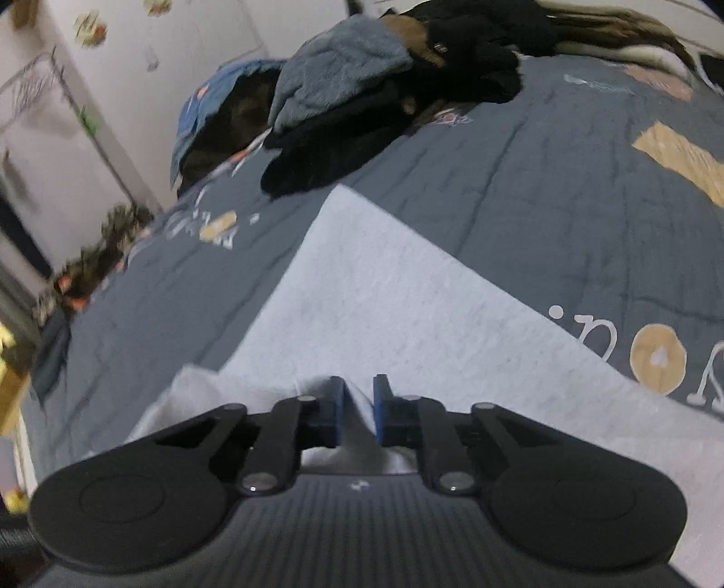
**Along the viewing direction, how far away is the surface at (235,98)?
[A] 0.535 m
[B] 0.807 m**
[B]

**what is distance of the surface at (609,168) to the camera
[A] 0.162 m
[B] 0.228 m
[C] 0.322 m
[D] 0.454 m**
[C]

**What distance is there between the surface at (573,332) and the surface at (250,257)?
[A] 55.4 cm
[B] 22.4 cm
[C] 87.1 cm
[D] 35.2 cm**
[D]

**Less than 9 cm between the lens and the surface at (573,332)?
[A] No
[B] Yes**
[A]

